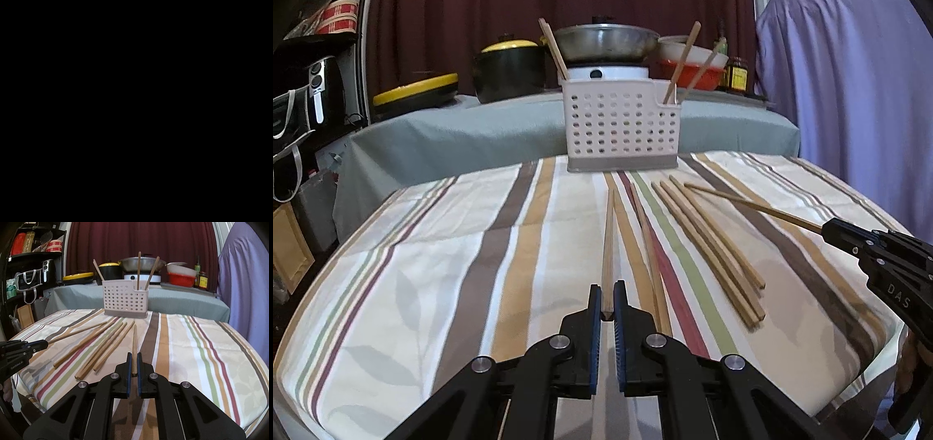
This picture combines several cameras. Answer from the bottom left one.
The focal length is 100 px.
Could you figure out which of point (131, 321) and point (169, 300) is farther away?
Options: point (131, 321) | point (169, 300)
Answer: point (169, 300)
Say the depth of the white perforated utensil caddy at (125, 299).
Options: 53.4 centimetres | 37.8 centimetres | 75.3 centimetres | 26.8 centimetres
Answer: 37.8 centimetres
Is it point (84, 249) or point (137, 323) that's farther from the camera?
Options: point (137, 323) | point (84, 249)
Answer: point (84, 249)
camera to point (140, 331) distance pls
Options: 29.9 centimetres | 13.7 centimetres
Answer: 29.9 centimetres
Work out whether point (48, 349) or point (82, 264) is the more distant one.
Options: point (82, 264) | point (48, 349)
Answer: point (82, 264)
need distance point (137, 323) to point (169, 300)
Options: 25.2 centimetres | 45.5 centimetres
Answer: 25.2 centimetres
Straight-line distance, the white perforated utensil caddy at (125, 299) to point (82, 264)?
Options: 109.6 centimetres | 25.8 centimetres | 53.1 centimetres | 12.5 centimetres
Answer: 109.6 centimetres
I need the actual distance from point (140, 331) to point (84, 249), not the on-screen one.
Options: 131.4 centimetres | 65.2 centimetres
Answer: 131.4 centimetres
